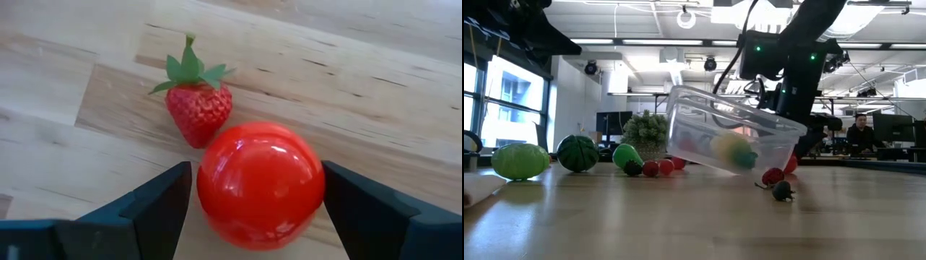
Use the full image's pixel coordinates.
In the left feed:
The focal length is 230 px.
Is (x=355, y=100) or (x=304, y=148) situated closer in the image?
(x=304, y=148)

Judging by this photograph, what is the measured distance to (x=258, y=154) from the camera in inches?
3.34

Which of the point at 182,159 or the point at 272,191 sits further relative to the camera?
the point at 182,159

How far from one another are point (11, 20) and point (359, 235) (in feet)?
0.680

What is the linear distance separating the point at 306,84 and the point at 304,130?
0.026 meters

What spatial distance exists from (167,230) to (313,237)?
3.22 inches

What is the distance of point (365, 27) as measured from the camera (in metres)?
0.139

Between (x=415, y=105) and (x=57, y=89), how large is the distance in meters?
0.205

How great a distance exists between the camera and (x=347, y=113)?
132 mm

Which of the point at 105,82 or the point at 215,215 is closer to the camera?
the point at 215,215

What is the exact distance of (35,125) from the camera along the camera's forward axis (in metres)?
0.129

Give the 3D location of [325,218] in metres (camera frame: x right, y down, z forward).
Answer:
(0.048, 0.047, 0.125)

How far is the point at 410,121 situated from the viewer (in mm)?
133

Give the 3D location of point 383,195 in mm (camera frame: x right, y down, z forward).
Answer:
(46, 20, 72)

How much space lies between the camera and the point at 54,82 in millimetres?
132

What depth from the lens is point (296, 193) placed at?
0.083m

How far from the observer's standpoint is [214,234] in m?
0.123
